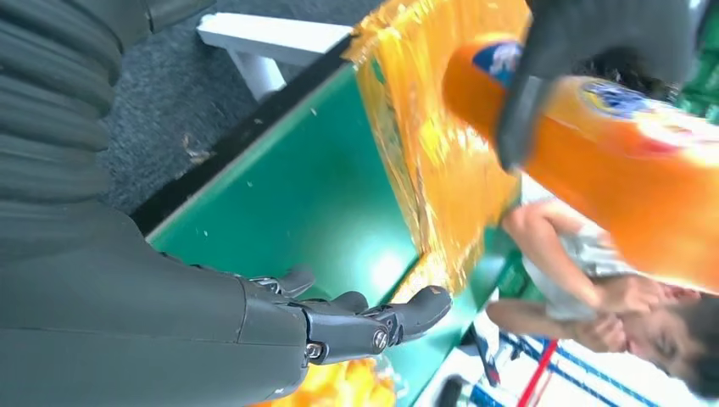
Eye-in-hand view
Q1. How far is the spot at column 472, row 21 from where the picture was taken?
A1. 35.9 cm

